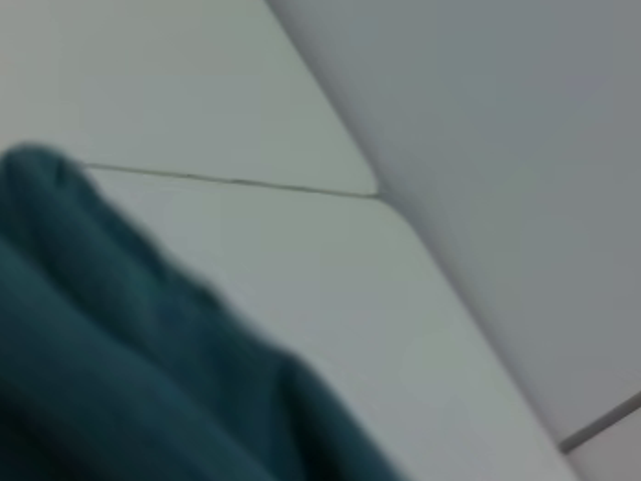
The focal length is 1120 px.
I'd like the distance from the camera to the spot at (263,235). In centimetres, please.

57.7 centimetres

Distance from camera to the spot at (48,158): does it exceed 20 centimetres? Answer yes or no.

yes

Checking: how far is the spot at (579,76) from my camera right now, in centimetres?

69.3 centimetres

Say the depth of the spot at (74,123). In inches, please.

19.9 inches

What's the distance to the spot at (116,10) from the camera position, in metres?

0.612 metres

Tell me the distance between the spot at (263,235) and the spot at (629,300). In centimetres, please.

23.5 centimetres

